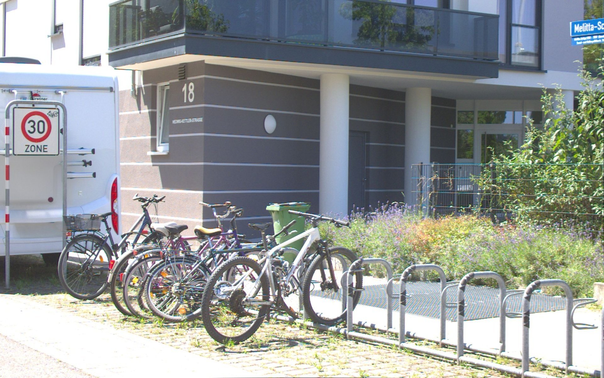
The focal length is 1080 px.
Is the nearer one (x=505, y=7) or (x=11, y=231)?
(x=11, y=231)

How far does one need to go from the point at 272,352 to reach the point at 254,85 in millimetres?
11925

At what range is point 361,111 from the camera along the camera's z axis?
2314 cm

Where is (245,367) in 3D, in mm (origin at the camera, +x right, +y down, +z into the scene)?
(-398, 1322, 7883)

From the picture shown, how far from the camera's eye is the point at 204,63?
1928cm

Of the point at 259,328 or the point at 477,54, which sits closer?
the point at 259,328

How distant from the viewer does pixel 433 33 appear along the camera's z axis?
22.0 metres

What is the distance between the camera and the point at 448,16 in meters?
22.7

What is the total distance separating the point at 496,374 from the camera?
24.4ft

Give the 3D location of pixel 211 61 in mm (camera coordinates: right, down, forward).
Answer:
(-1556, -2164, 19020)

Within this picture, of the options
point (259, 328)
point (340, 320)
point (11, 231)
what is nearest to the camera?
point (259, 328)

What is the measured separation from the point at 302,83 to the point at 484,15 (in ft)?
13.5

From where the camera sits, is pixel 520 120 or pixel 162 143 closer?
pixel 162 143

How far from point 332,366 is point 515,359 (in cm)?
137

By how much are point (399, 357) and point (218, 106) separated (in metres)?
11.6

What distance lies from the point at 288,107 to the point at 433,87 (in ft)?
14.0

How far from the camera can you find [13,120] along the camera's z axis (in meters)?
12.7

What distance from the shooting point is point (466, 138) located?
27.2 m

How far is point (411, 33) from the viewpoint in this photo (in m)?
21.7

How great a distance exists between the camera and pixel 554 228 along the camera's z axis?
13.2 metres

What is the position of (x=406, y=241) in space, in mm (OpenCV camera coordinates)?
(1370, 717, 13839)

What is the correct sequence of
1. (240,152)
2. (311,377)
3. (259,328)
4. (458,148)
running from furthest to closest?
1. (458,148)
2. (240,152)
3. (259,328)
4. (311,377)

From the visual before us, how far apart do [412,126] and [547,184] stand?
1077cm
